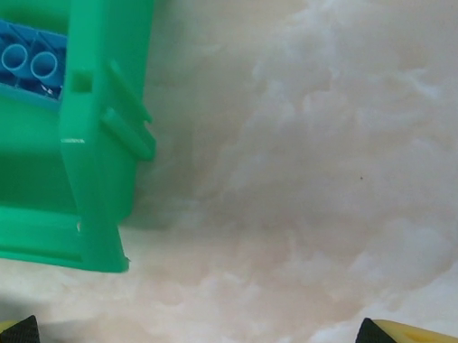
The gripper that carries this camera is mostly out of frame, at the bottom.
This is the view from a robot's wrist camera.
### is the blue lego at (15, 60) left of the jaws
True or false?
true

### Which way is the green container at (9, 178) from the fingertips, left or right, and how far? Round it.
For the green container at (9, 178): 10 cm left.

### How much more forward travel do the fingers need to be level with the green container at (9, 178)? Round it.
I'd say 10 cm.

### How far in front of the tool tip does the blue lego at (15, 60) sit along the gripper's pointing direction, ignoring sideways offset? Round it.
12 cm more.

